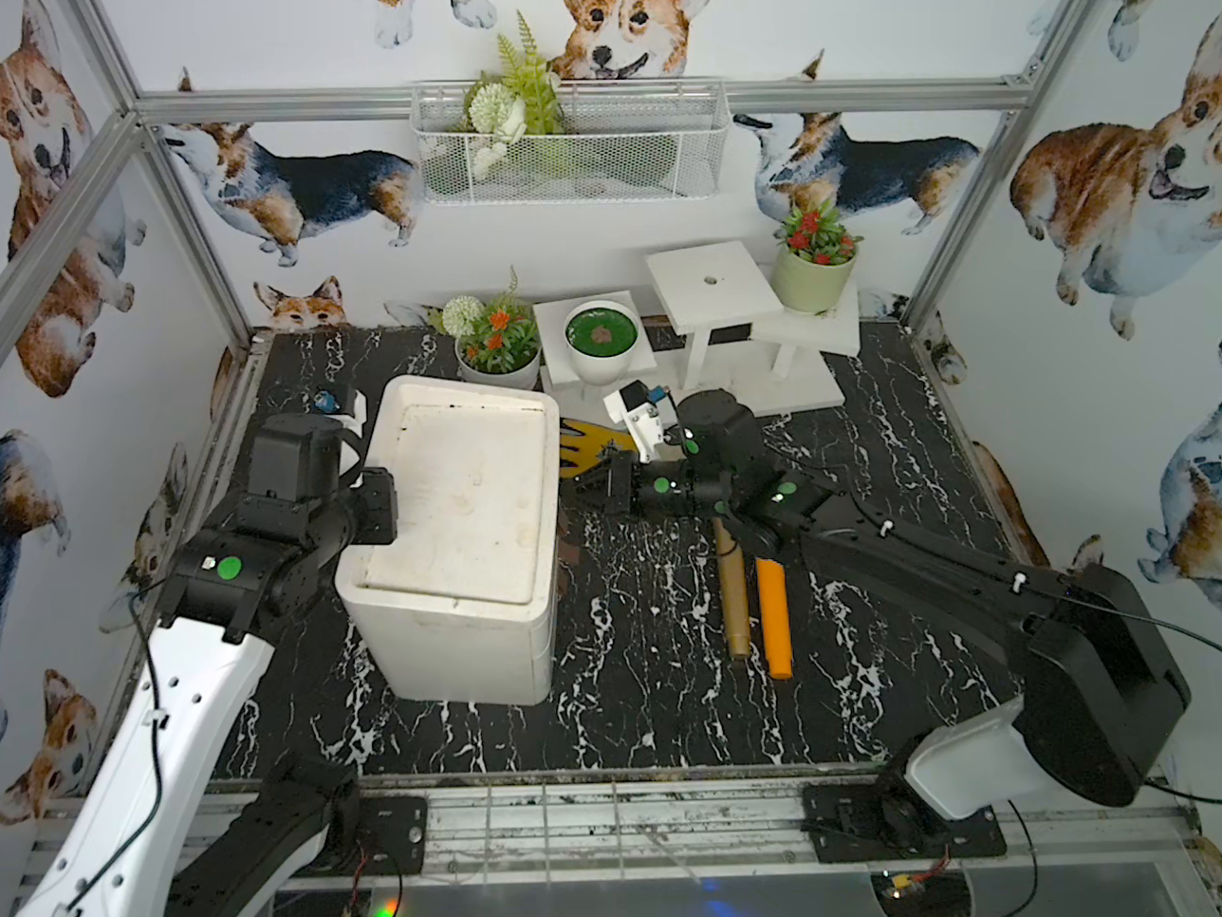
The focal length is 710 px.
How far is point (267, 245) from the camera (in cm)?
113.9
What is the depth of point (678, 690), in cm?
85.2
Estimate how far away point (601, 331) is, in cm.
91.2
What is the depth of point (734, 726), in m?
0.83
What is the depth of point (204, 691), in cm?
43.0
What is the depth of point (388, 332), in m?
1.26
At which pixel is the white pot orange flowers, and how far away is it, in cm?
(498, 340), 97.7 cm
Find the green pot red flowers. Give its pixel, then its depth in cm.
(815, 255), 97.2 cm
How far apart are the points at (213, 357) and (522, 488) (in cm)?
73.5
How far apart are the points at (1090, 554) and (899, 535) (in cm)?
55.0
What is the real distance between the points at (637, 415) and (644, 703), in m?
0.36
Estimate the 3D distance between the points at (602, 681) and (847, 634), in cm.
31.6
